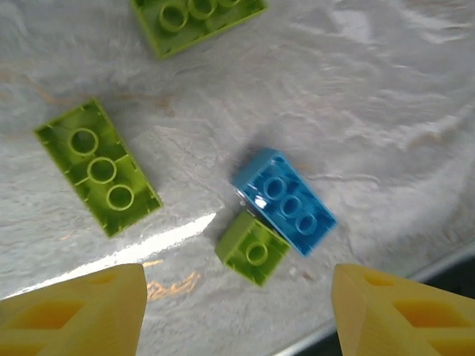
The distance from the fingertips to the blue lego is four inches.
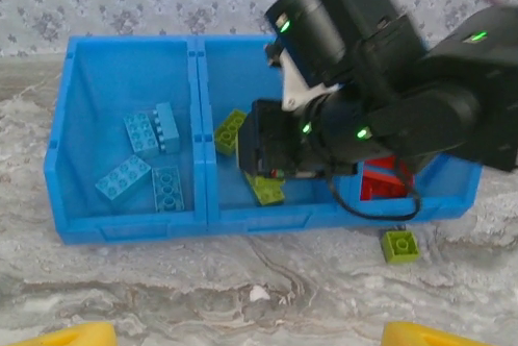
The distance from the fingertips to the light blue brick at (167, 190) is sixteen inches.
